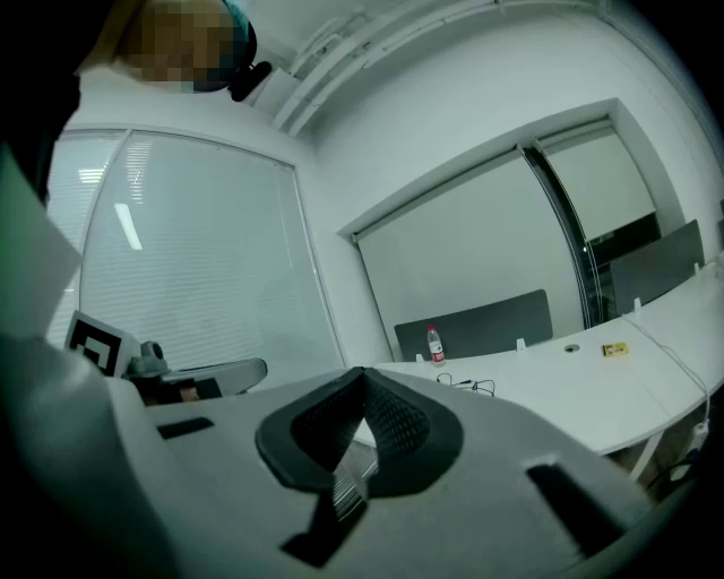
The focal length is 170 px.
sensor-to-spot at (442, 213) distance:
0.925 meters.
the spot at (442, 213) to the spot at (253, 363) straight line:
1.099 meters.
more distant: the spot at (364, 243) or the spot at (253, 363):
The spot at (364, 243).
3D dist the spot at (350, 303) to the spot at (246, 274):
0.657 meters.
